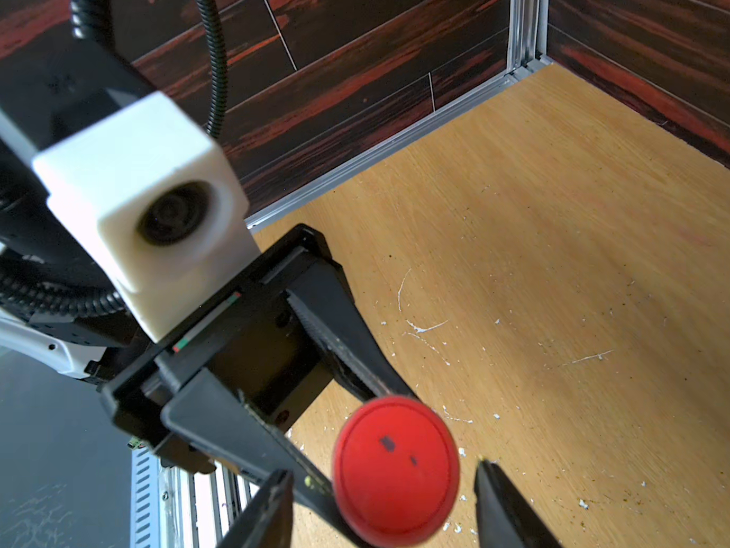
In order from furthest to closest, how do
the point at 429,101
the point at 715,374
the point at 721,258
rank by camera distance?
the point at 429,101, the point at 721,258, the point at 715,374

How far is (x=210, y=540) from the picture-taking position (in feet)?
1.364

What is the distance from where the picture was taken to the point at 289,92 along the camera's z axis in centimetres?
62.9

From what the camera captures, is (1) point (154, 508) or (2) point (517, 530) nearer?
(2) point (517, 530)

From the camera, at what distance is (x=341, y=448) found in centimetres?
9.5

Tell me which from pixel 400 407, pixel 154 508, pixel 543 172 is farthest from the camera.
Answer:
pixel 543 172

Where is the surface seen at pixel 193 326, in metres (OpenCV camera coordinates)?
(-0.066, 0.019, 0.139)

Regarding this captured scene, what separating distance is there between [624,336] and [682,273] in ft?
0.331

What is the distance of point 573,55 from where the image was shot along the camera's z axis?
1.988ft

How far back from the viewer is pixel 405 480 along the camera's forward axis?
0.089 meters

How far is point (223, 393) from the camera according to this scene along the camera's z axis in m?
0.122

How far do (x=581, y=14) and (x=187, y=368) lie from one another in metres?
0.714

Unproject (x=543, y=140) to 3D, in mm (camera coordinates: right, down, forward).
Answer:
(283, -196, 558)

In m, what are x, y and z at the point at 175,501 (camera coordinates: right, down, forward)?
(-0.240, 0.271, 0.453)

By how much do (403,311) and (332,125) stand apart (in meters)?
0.399

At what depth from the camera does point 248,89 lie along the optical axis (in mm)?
601

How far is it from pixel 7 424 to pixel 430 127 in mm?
904

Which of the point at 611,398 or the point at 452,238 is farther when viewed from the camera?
the point at 452,238

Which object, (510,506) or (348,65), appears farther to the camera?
(348,65)

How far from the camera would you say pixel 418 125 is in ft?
2.349

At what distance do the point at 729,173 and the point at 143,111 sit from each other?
628 mm

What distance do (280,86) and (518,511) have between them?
0.666 m

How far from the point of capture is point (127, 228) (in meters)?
0.076
